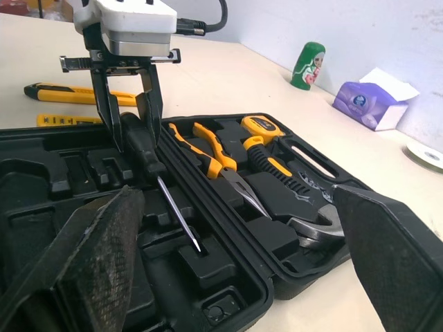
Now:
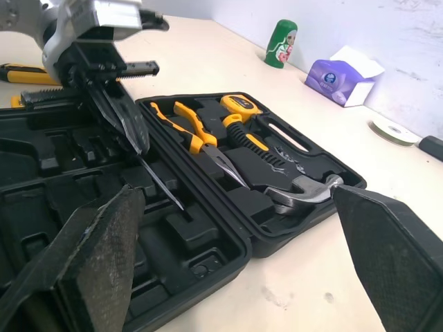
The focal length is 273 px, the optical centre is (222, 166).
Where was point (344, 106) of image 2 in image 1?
[375, 129]
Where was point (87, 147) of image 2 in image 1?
[101, 169]
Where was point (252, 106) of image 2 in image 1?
[275, 128]
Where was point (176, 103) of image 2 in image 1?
[195, 124]
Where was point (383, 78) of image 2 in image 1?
[417, 101]
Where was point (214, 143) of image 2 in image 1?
[233, 167]
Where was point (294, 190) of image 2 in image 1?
[320, 221]
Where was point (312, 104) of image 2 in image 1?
[340, 127]
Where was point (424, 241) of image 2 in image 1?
on the gripper
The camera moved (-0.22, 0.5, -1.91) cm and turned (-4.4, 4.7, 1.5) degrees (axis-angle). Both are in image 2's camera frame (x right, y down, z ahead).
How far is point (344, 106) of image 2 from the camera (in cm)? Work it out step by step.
Match in image 1: (375, 129)
Lens distortion: small
Without the rotation = (375, 129) rotated by (4.4, -4.7, -1.5) degrees = (347, 106)
Shift in x = 347 - 344 = 3 px, too small to triangulate
Depth ≈ 59.9 cm
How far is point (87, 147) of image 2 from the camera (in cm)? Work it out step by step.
Match in image 1: (101, 169)
Lens distortion: small
Without the rotation = (101, 169) rotated by (4.4, -4.7, -1.5) degrees = (73, 151)
Shift in x = 73 - 87 = -14 px
Pixels from centre = 73 - 222 = -149 px
Depth = (focal length × move right - pixels from centre × move ahead) / shift = (273 × (-0.22) - (-149) × (-1.91)) / (-14) = (-60.06 - 284.59) / (-14) = -344.65 / (-14) = 24.6 cm
